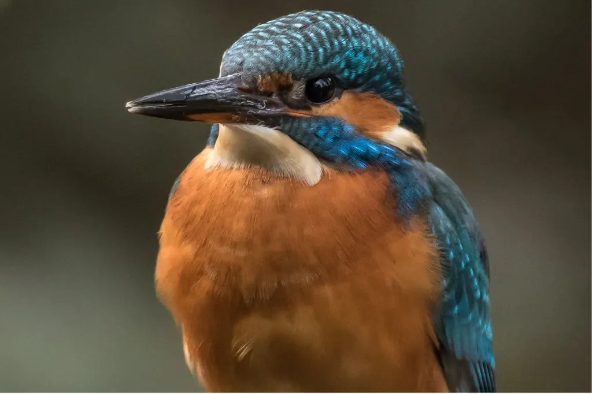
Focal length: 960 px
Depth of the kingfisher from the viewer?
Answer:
17.2 centimeters.
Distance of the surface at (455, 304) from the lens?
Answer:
19.3 centimeters.
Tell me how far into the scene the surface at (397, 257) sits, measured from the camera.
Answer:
17.5 centimeters.
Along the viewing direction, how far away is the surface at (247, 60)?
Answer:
16.5 centimeters.
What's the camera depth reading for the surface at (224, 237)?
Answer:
17.2 centimeters.
